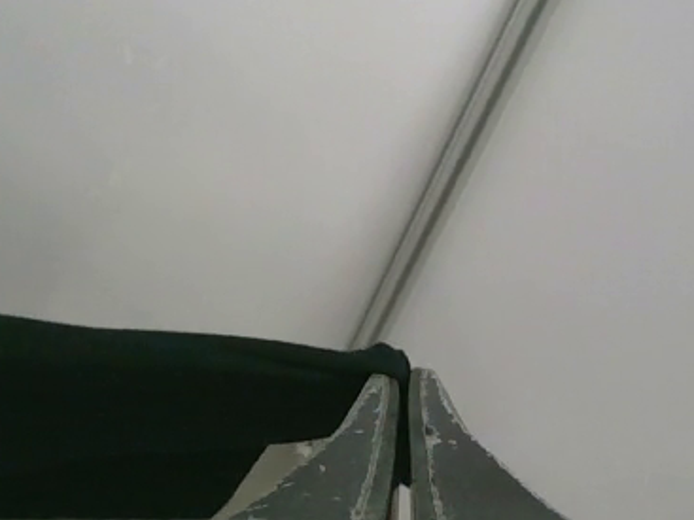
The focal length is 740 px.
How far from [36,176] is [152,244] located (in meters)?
0.122

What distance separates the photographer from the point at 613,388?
0.456 m

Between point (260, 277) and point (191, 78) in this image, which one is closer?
point (191, 78)

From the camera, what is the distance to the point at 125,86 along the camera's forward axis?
26.24 inches

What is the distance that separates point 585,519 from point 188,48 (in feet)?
1.605

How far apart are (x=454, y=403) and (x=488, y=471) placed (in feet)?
1.899

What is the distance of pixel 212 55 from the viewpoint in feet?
2.161

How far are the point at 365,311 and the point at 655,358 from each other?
46.3cm

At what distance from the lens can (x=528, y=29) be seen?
651 mm

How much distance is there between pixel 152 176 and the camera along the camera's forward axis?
72.4 centimetres

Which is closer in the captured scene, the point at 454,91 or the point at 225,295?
the point at 454,91

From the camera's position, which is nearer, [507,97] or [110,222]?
[507,97]

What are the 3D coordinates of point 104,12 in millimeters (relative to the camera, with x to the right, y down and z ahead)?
(-194, -200, 627)

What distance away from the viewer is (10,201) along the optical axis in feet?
2.374

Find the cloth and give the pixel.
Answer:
[69,396]

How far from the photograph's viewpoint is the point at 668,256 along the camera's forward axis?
1.427 ft

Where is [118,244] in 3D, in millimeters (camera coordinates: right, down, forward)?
(-226, -14, 766)

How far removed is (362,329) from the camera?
856mm
